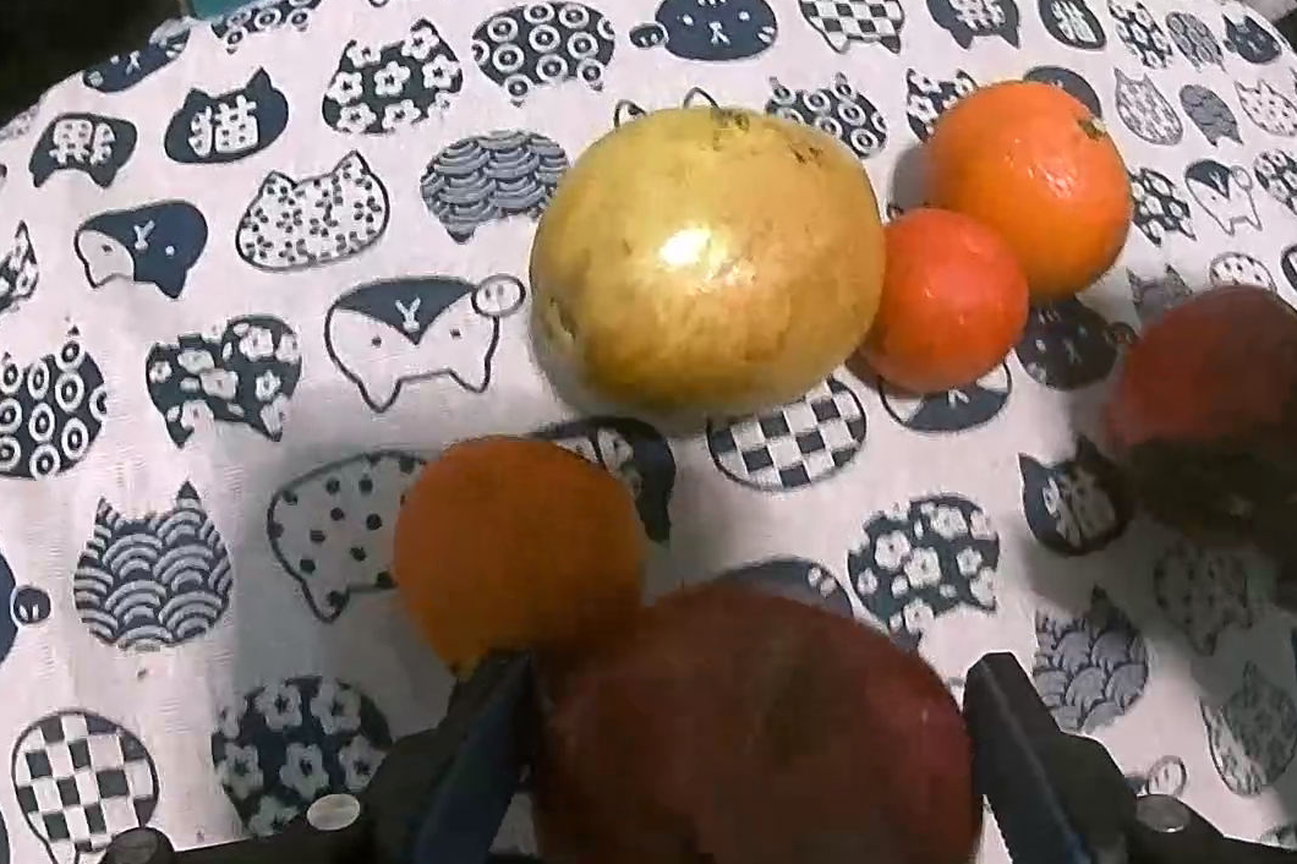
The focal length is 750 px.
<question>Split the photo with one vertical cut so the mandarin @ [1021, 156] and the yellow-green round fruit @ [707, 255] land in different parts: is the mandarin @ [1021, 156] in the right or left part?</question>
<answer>right</answer>
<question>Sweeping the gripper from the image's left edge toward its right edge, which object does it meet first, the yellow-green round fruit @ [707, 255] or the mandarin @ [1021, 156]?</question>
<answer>the yellow-green round fruit</answer>
